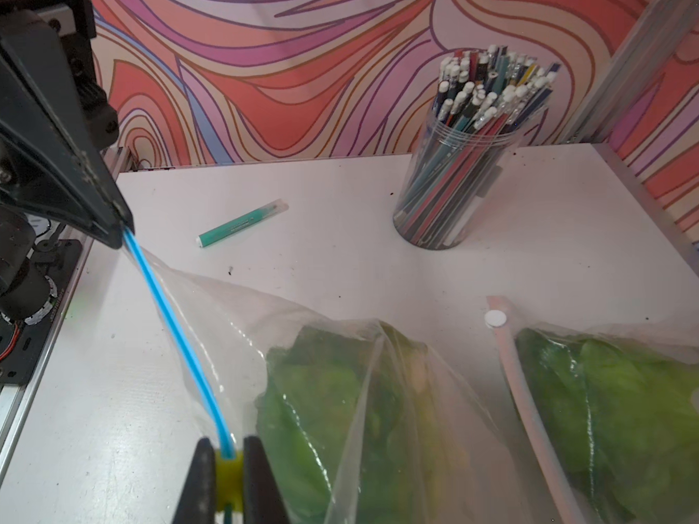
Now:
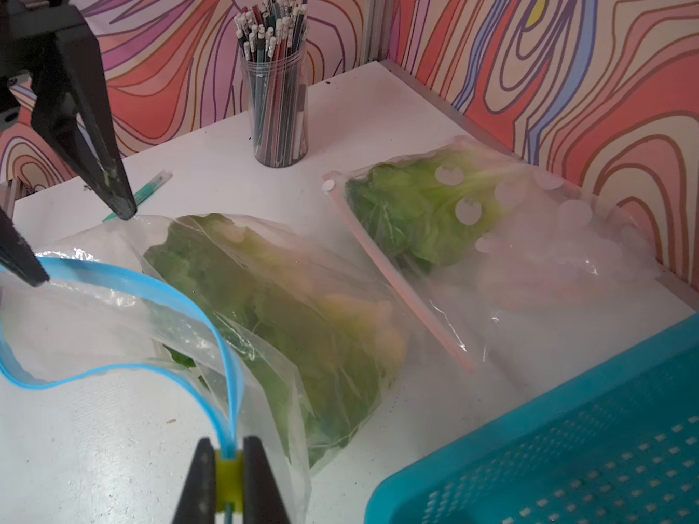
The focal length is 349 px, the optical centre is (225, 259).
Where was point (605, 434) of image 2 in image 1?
out of view
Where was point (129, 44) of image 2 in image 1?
[287, 44]
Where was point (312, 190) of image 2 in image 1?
[460, 301]
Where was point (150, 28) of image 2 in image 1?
[319, 33]
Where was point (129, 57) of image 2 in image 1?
[282, 58]
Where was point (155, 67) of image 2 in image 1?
[308, 77]
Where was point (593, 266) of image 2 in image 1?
out of view
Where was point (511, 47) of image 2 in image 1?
out of view
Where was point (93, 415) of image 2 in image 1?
[133, 467]
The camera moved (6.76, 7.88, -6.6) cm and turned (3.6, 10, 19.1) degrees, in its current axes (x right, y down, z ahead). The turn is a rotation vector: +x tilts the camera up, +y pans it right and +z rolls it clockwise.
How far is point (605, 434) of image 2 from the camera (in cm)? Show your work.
Match in image 1: out of view, so can't triangulate
Estimated depth ≈ 27.0 cm
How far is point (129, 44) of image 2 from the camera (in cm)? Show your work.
Match in image 1: (287, 44)
Lens distortion: small, but non-square pixels can throw off triangulation
Estimated depth ≈ 56.2 cm
